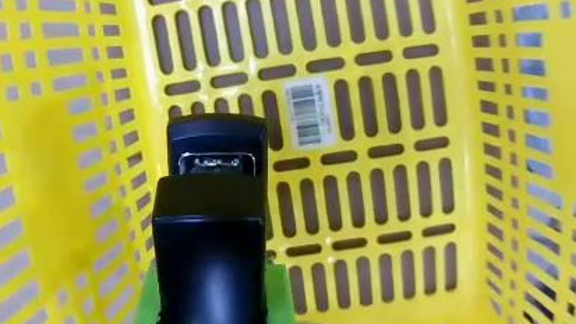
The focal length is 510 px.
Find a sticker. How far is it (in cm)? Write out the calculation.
Location: (307, 97)
Opposite edges: (305, 80), (315, 147)
Apparent size = sqrt((315 - 305)^2 + (147 - 80)^2) = 68 px
Physical size ≈ 3.5 cm
Distance from the camera = focal length * physical size / apparent size = 510 * 3.5 / 68 = 26.2 cm
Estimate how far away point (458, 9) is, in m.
0.23
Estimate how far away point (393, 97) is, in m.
0.25
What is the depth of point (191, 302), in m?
0.12
